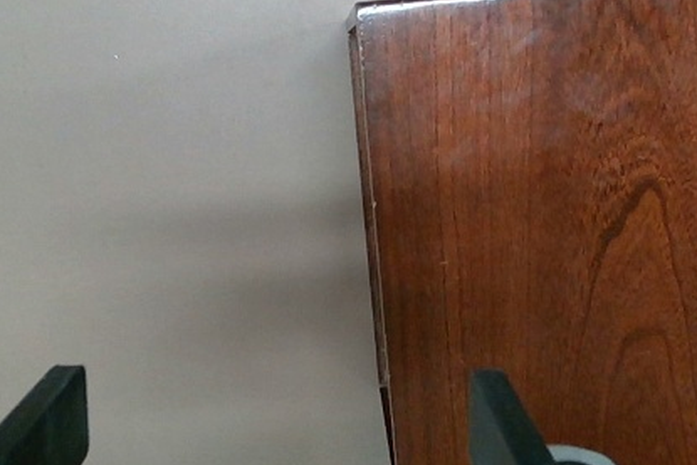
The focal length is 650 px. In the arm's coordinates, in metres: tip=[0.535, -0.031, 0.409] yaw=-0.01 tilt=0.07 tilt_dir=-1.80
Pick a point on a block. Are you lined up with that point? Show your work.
Block: pixel (590, 155)
Going straight down, the gripper lands at: (316, 137)
Offset right in the picture ~ 0.158 m
Offset up in the picture ~ 0.020 m (measured parallel to the ground, though from here the point appears below the landing spot)
Picture right, in the arm's axes = (cos(yaw), sin(yaw)) = (cos(-0.01), sin(-0.01)) = (1.000, -0.010)
Picture up, in the arm's axes = (-sin(yaw), cos(yaw)) = (0.010, 1.000)
Move = offset right * picture right + offset up * picture up = 0.158 * (1.000, -0.010) + 0.020 * (0.010, 1.000) = (0.158, 0.018) m
Goal = tip + move = (0.535, -0.031) + (0.158, 0.018) = (0.693, -0.013) m
Distance to move = sqrt(0.158**2 + 0.018**2) = 0.159 m
Lined up (within 0.02 m)? 0.159 >= 0.02, so no
